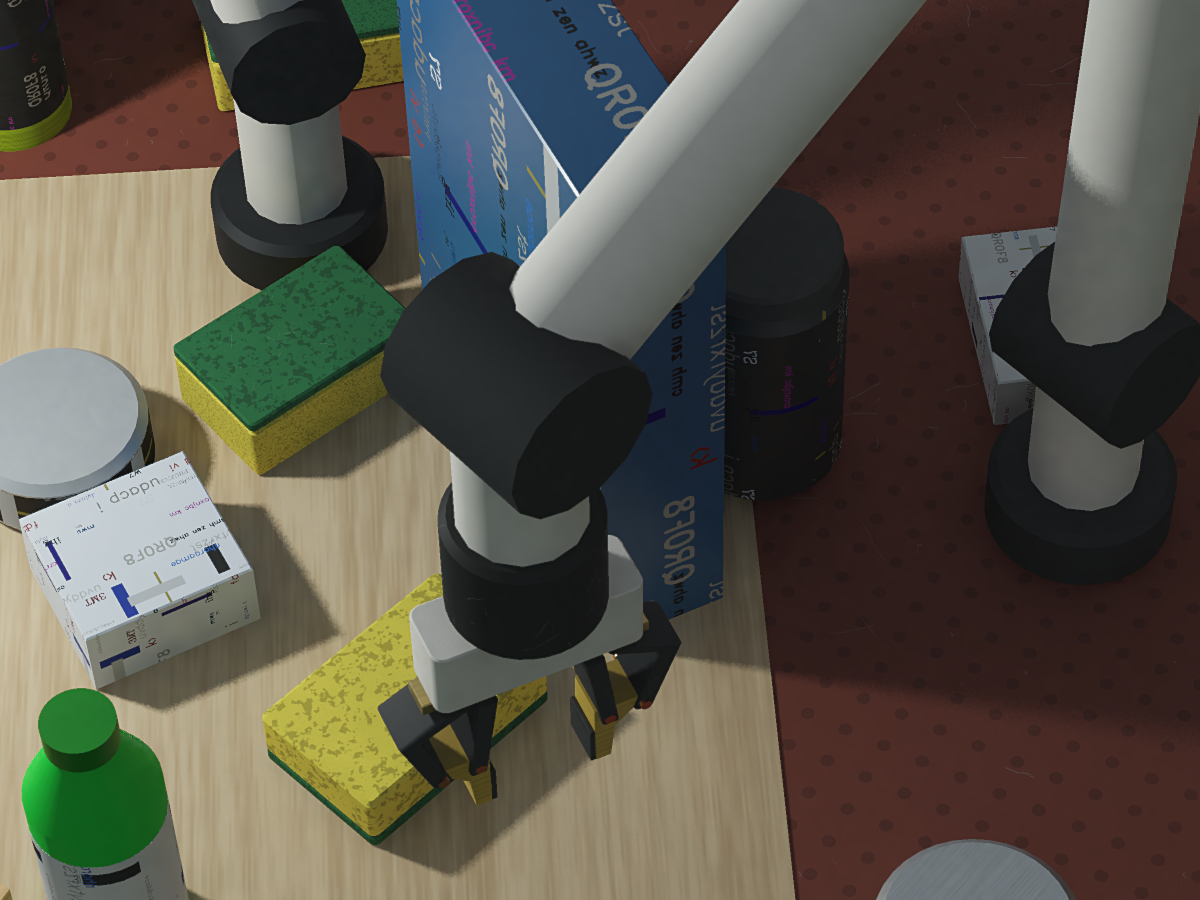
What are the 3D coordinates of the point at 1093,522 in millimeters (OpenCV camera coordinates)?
(213, 31, 1639)

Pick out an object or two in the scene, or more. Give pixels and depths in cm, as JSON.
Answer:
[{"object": "jar", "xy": [784, 347], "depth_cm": 160.2}, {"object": "bottle", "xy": [99, 807], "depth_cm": 145.7}]

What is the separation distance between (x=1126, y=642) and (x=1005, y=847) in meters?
0.14

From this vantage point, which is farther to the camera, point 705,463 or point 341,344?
point 341,344

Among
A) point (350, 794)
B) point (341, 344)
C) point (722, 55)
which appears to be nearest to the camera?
point (722, 55)

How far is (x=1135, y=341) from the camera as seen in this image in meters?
1.55

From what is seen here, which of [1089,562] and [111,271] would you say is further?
[111,271]

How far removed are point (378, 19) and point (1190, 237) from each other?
1.312 feet

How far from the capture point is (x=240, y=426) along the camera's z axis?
168.6cm

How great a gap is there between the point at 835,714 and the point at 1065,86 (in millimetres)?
386

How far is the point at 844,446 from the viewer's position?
171.1 cm

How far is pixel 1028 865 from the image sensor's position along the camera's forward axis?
1.53 meters

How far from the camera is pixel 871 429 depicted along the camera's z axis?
1.72m

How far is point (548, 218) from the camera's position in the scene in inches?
58.32

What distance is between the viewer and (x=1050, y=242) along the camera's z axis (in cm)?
174.3

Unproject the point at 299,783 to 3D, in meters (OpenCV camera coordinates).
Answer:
(-0.127, 0.141, 1.603)

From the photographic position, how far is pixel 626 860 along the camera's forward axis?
1.58 m

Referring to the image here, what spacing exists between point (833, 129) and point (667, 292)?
0.58 m
